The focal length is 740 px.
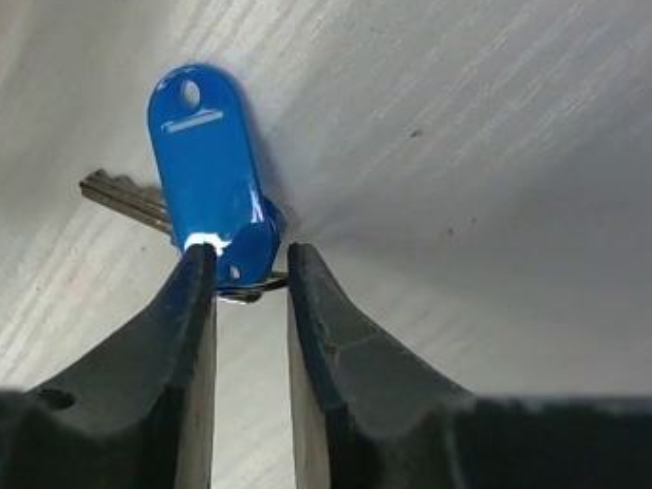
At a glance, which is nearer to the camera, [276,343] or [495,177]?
[495,177]

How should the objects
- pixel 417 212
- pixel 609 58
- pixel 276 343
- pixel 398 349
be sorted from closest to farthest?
pixel 398 349 < pixel 609 58 < pixel 417 212 < pixel 276 343

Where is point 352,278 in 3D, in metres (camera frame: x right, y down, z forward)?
(0.005, 0.007, 0.158)

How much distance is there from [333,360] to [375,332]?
0.041 ft

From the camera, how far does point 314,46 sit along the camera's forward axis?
14.2cm

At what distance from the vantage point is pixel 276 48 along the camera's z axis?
145mm

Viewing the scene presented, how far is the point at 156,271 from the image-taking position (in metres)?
0.175

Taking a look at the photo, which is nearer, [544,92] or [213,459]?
[544,92]

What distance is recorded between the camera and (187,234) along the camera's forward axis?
0.514ft

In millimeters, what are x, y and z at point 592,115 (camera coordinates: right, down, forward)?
(46, -23, 131)

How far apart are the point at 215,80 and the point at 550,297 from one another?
7.7 centimetres

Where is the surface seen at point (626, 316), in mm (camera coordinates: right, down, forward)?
(55, 13, 142)

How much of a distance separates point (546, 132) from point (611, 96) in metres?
0.012

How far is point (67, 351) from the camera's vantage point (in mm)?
194

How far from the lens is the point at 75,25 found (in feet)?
0.515

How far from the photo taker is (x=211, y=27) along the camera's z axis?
14.7 cm

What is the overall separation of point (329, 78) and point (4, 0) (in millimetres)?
80

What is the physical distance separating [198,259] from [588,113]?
72mm

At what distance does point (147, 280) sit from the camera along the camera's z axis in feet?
0.580

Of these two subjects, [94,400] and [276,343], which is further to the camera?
[276,343]

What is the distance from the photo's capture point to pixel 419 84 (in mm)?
138

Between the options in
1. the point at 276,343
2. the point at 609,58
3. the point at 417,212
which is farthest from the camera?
the point at 276,343

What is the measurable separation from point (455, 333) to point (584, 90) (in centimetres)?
5.5
